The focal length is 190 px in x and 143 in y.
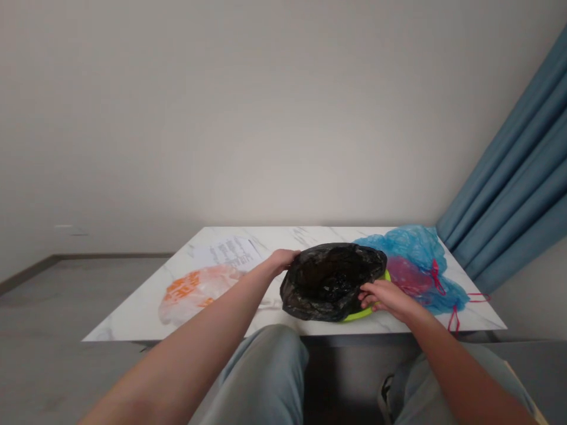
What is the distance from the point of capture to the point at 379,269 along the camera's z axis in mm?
411

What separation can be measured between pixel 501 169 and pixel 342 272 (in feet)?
2.244

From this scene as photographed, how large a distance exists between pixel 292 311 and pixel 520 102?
91.8 cm

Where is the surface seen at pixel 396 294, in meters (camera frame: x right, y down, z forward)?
(0.208, 0.209, 0.298)

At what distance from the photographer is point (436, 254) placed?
0.586 meters

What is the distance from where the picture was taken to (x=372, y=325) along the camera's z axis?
19.59 inches

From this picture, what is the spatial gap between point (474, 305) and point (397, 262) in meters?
0.328

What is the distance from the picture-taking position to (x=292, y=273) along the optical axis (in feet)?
1.684

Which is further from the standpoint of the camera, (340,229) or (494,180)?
(340,229)

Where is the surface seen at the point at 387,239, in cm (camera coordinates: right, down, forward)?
(44.1, 15.7, 71.4)

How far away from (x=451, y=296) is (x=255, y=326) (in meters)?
0.616

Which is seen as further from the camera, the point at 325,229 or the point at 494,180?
the point at 325,229

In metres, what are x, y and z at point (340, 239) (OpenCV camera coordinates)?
(0.269, 0.172, 0.861)

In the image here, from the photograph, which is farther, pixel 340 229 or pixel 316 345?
pixel 340 229

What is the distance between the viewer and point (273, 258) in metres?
0.483

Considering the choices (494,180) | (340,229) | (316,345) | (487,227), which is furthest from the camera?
(340,229)

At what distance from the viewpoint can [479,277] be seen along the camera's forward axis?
1.667ft

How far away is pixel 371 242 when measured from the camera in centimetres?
71.3

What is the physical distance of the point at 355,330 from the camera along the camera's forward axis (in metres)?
0.508

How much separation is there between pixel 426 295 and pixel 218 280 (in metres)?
0.610

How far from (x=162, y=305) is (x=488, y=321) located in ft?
3.220

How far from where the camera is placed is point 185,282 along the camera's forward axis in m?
0.648

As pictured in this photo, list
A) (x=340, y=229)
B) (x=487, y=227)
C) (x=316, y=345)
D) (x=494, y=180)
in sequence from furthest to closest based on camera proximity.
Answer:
(x=340, y=229) → (x=316, y=345) → (x=487, y=227) → (x=494, y=180)
